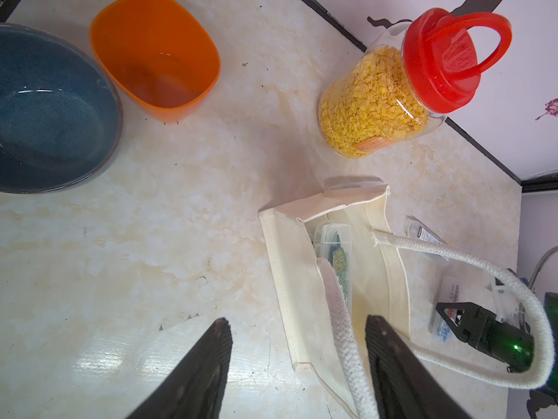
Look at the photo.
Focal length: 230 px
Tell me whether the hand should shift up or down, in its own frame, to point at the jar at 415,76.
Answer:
up
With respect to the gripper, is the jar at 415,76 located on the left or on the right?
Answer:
right
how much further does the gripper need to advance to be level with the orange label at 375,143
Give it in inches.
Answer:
11.6 in
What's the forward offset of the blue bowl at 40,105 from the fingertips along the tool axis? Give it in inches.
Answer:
8.2 in
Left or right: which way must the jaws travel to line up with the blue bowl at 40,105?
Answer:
left
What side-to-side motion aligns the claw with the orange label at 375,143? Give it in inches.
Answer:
4.8 in right
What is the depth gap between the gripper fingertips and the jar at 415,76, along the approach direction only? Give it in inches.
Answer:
8.9 in
